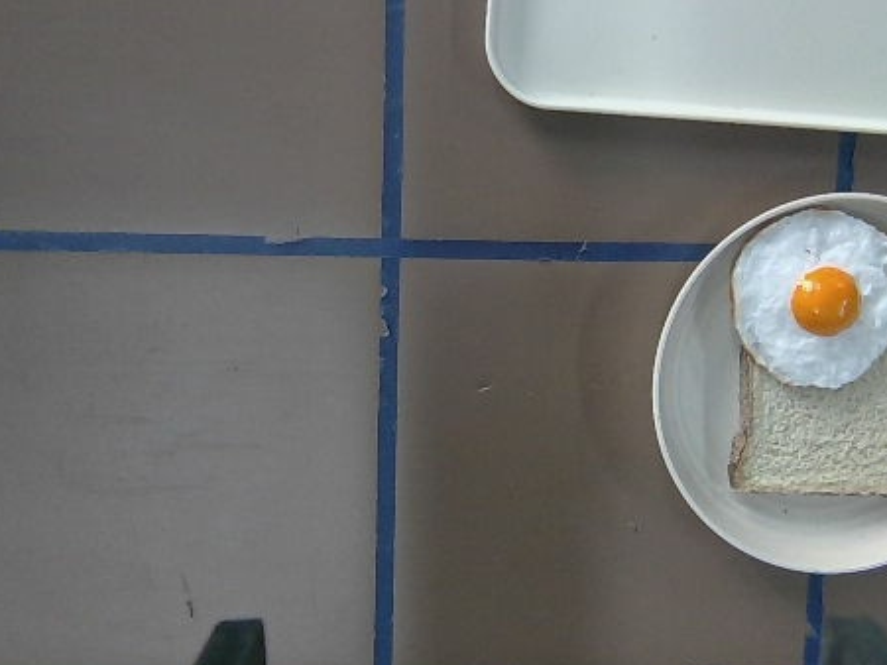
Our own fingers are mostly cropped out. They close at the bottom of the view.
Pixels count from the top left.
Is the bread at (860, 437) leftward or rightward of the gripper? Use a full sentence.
In the photo, the bread at (860, 437) is found to the right of the gripper.
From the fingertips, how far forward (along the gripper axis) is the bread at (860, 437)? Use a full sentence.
In the pointing direction, the distance still to close between the jaws and the bread at (860, 437) is 318 mm.
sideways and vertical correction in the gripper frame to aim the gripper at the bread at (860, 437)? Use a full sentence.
The sideways and vertical offset from the gripper's axis to the bread at (860, 437) is 193 mm to the right and 43 mm down.
